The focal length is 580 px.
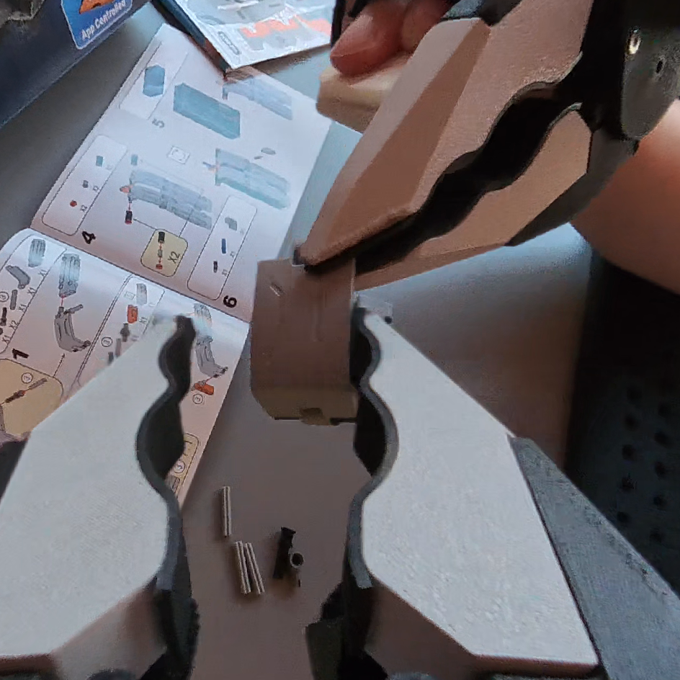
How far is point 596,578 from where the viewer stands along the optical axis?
0.242 ft

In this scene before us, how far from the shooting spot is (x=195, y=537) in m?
0.260

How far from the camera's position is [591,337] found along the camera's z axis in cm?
40.9

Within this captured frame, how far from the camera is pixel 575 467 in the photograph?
1.167ft

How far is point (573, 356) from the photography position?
0.408 m

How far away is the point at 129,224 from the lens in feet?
1.000

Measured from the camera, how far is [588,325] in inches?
16.38
